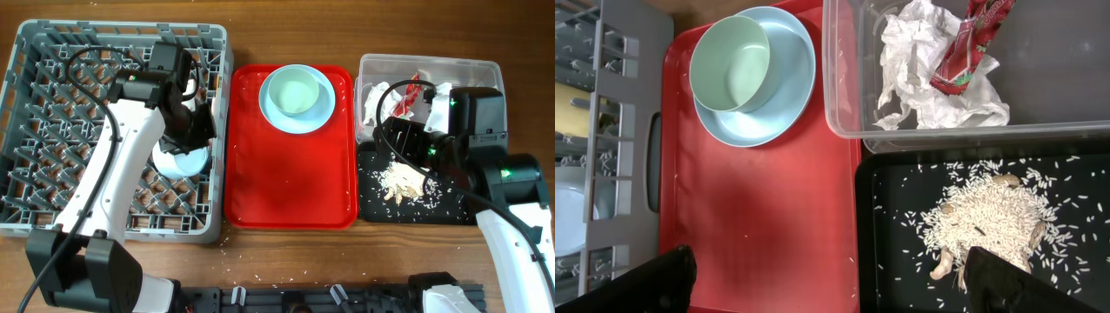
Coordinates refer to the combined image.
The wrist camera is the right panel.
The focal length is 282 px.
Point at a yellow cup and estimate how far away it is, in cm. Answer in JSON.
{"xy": [568, 96], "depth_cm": 36.2}
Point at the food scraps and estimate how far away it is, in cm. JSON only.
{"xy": [989, 218], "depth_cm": 26.8}
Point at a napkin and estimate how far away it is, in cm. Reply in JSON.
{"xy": [919, 52], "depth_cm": 26.6}
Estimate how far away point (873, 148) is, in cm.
30.9
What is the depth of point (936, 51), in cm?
26.0
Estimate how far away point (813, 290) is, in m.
0.321
